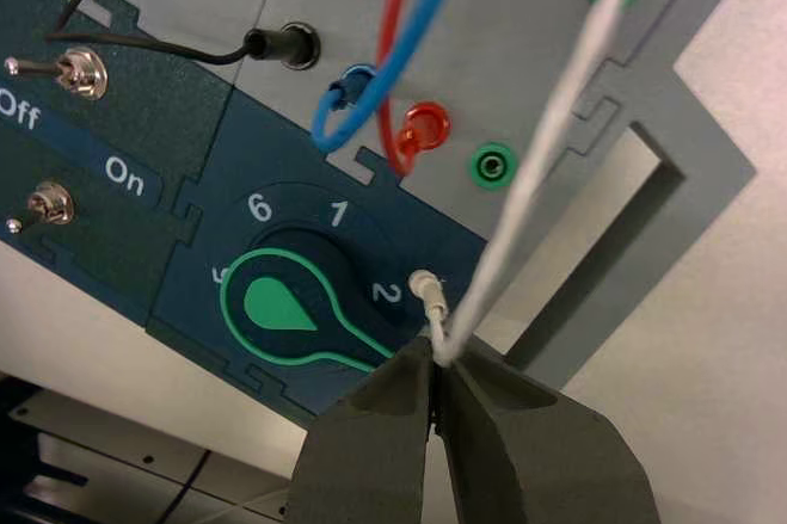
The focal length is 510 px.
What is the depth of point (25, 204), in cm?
19.7
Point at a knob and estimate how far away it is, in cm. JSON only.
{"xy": [277, 310], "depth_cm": 16.3}
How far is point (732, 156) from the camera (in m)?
0.14
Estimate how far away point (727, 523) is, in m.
0.28
